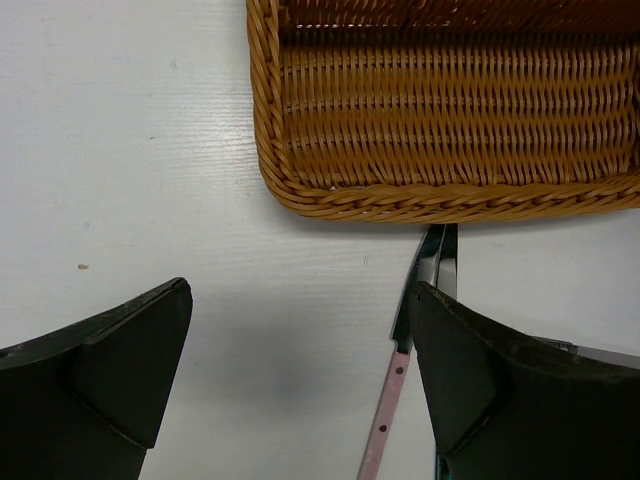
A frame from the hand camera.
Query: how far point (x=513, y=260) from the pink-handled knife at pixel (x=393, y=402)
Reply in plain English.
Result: The distance from point (x=513, y=260) to the pink-handled knife at pixel (x=393, y=402) is 142 mm.
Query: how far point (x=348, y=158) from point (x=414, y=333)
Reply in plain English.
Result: The distance from point (x=348, y=158) to point (x=414, y=333) is 159 mm.
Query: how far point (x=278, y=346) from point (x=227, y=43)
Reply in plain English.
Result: The distance from point (x=278, y=346) to point (x=227, y=43) is 216 mm.
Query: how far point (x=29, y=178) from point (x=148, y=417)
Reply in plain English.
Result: The distance from point (x=29, y=178) to point (x=148, y=417) is 229 mm.
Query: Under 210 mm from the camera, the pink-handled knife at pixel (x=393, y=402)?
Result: nope
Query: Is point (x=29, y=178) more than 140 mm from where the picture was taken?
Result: yep
